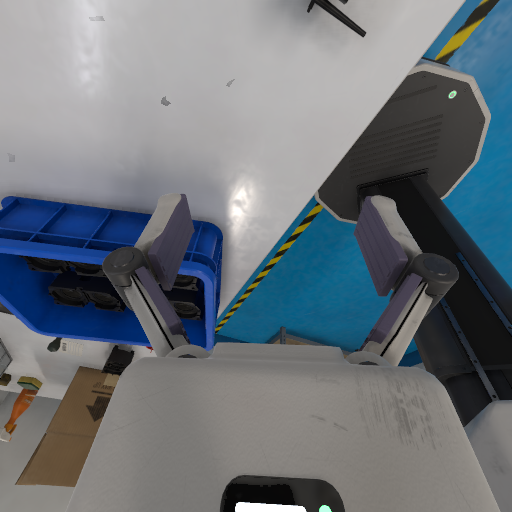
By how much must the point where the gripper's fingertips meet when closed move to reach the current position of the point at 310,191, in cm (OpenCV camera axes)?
(7.8, -8.3, 27.4)

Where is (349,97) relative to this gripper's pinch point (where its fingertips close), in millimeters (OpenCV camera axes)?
(105, -173, 177)

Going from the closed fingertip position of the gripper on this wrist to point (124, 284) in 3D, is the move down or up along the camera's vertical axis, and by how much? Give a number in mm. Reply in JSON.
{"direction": "down", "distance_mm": 31}

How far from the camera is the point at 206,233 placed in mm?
455

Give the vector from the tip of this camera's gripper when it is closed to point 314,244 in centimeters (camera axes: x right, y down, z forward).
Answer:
(34.1, -4.8, 139.5)

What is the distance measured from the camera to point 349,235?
57.64 inches

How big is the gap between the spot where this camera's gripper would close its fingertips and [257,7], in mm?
263

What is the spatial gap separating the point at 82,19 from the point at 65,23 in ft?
0.068

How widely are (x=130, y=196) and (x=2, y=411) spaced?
1984 millimetres

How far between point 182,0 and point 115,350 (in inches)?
36.80

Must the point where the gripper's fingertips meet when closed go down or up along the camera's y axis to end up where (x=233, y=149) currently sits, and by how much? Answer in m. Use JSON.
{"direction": "up", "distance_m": 0.132}

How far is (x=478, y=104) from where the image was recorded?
0.745 m

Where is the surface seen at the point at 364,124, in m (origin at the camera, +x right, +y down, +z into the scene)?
(0.142, -0.172, 0.333)

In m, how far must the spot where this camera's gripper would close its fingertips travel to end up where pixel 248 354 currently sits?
0.086

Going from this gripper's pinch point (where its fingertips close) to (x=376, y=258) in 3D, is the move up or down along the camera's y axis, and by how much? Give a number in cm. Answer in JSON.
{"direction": "down", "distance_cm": 2.2}

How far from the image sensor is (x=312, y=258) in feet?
5.307

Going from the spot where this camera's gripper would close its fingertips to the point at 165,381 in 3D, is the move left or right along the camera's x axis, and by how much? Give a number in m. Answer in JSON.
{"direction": "left", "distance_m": 0.028}

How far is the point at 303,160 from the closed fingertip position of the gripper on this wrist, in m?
0.273

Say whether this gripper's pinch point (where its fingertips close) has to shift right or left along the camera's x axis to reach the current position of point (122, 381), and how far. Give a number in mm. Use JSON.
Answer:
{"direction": "left", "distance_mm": 37}

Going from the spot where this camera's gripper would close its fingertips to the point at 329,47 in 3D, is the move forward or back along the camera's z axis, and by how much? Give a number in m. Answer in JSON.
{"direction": "forward", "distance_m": 0.144}
